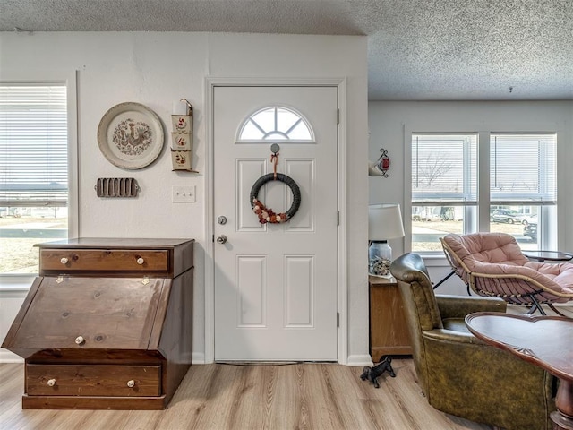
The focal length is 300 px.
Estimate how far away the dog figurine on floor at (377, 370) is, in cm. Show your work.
Edges: (359, 377), (391, 360)
Physical span ≈ 24.5 cm
Span in pixels = sqrt((391 - 359)^2 + (377 - 360)^2) = 36 px
Depth = focal length * physical span / span in pixels = 300 * 24.5 / 36 = 204.2 cm
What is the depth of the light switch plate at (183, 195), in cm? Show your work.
Edges: (171, 194), (196, 194)
Physical span ≈ 18.2 cm
Span in pixels = 196 - 171 = 25 px
Depth = focal length * physical span / span in pixels = 300 * 18.2 / 25 = 218.4 cm
